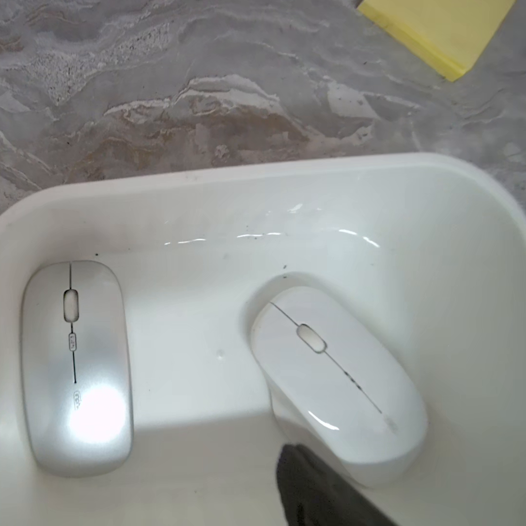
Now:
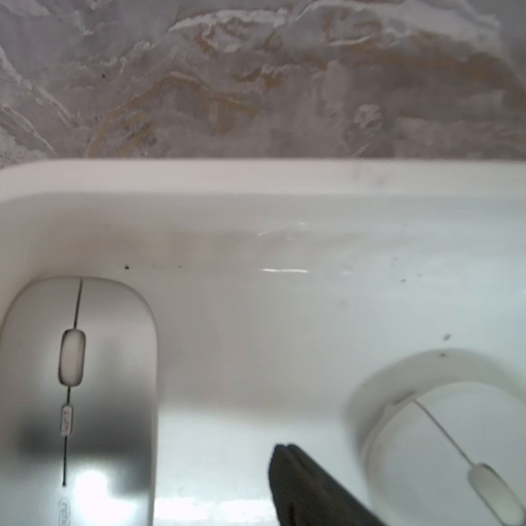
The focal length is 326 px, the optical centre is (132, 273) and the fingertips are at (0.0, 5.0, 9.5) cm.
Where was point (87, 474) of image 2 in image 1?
[89, 373]
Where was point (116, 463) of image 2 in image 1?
[106, 365]
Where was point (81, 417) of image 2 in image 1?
[81, 339]
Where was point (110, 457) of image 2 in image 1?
[102, 361]
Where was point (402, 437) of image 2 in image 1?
[264, 321]
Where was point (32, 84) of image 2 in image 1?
[23, 151]
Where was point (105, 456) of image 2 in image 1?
[99, 360]
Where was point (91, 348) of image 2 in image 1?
[82, 299]
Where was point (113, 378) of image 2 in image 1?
[97, 314]
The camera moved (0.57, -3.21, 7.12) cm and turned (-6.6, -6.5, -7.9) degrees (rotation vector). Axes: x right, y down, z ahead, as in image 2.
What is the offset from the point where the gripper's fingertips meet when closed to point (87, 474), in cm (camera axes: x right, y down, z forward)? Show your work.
In image 1: (89, 373)
Lens distortion: small
With the camera's turn undone = (89, 373) rotated by (6.6, 6.5, 7.9) degrees = (117, 328)
Disparity in y = 328 - 474 = -146 px
Pixels from centre = 328 - 273 = 55 px
Depth = (focal length * move down - pixels from centre * move ahead) / disparity = (326 * (-3.21) - 55 * 7.12) / (-146) = (-1046.46 - 391.6) / (-146) = -1438.06 / (-146) = 9.8 cm
Right of the camera ≈ -1.4 cm
Down from the camera ≈ 5.7 cm
From the fingertips = (right, down, depth) - fingertips = (-1.4, 5.7, 9.8) - (0.0, 5.0, 9.5) = (-1.4, 0.7, 0.3) cm
Would closing now pinch that exact spot? yes
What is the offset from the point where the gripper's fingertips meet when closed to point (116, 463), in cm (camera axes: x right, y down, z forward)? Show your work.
In image 1: (106, 365)
Lens distortion: small
With the camera's turn undone = (106, 365) rotated by (6.6, 6.5, 7.9) degrees = (134, 324)
Disparity in y = 324 - 463 = -139 px
Pixels from centre = 324 - 273 = 51 px
Depth = (focal length * move down - pixels from centre * move ahead) / disparity = (326 * (-3.21) - 51 * 7.12) / (-139) = (-1046.46 - 363.12) / (-139) = -1409.58 / (-139) = 10.1 cm
Right of the camera ≈ -0.5 cm
Down from the camera ≈ 5.5 cm
From the fingertips = (right, down, depth) - fingertips = (-0.5, 5.5, 10.1) - (0.0, 5.0, 9.5) = (-0.5, 0.5, 0.6) cm
Would closing now pinch that exact spot? yes
